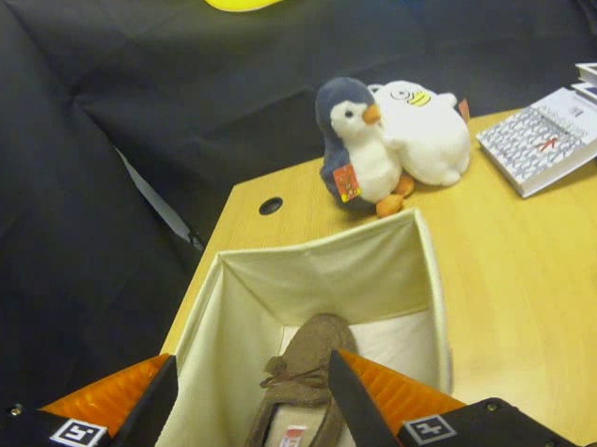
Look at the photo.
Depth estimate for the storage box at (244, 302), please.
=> Around 302 mm
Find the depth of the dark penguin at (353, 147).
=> Around 427 mm
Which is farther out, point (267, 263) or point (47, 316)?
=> Point (47, 316)
